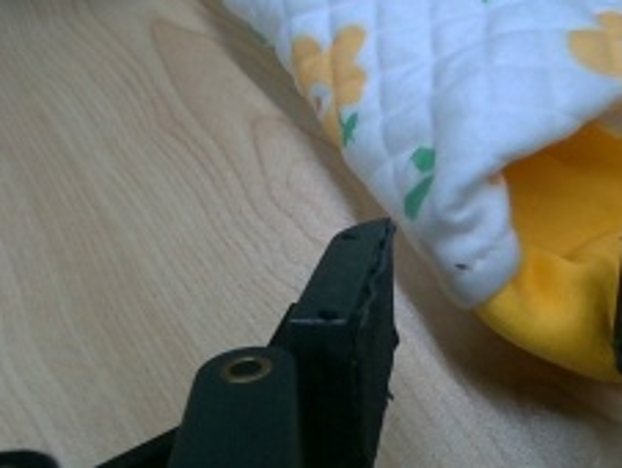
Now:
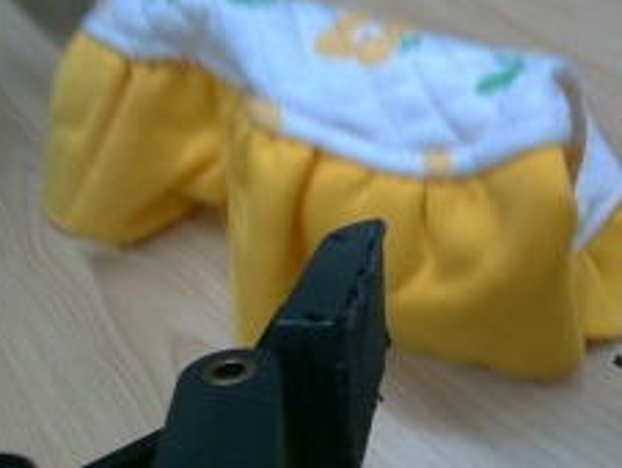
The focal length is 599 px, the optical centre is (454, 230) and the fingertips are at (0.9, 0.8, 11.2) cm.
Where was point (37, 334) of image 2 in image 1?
[85, 100]
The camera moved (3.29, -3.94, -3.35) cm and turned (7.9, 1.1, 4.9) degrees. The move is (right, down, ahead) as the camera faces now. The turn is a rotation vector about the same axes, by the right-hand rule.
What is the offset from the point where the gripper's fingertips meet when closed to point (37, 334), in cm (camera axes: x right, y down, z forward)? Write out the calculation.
Same point in image 1: (85, 100)
Lens distortion: small
With the camera's turn undone = (85, 100) rotated by (-7.9, -1.1, -4.9) degrees = (69, 215)
Disparity in y = 215 - 334 = -119 px
Pixels from centre = 215 - 230 = -15 px
Depth = (focal length · move down - pixels from centre · move ahead) / disparity = (599 · (-3.94) - (-15) · (-3.35)) / (-119) = (-2360.06 - 50.25) / (-119) = -2410.31 / (-119) = 20.3 cm
Right of the camera ≈ -14.3 cm
Down from the camera ≈ 3.6 cm
Offset = (right, down, depth) - fingertips = (-14.3, 3.6, 20.3) - (0.9, 0.8, 11.2) = (-15.2, 2.8, 9.1) cm
Would the fingertips close on that exact spot? no
